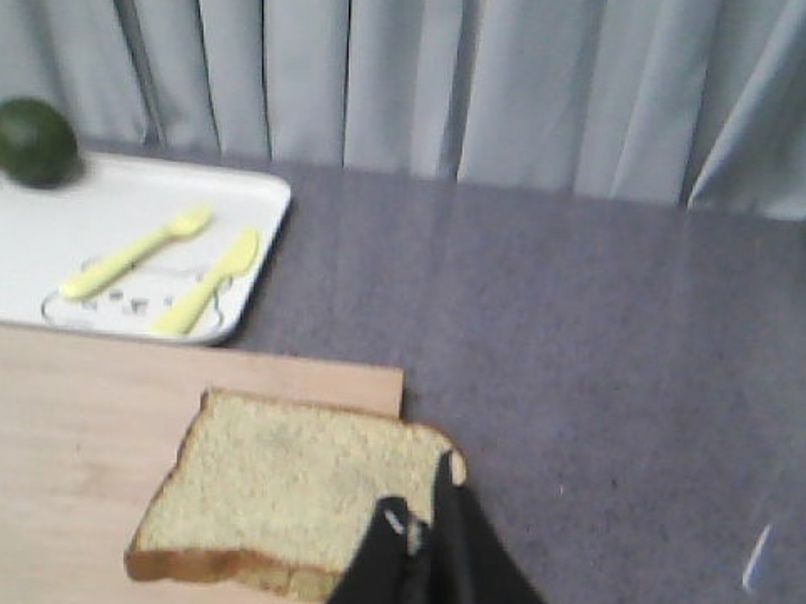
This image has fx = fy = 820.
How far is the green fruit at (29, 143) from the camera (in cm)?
65.0
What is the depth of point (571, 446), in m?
0.478
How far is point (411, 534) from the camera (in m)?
0.099
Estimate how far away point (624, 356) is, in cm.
56.2
